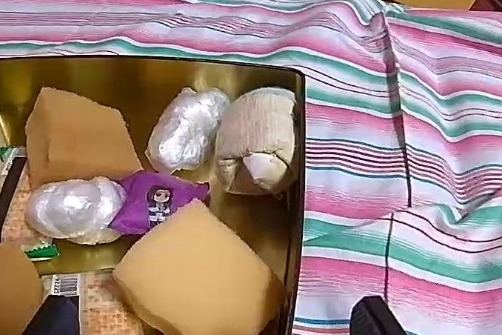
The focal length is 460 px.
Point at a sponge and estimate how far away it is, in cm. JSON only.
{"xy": [192, 279], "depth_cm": 18.8}
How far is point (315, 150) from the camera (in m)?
0.313
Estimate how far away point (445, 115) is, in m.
0.360
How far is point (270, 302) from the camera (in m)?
0.195
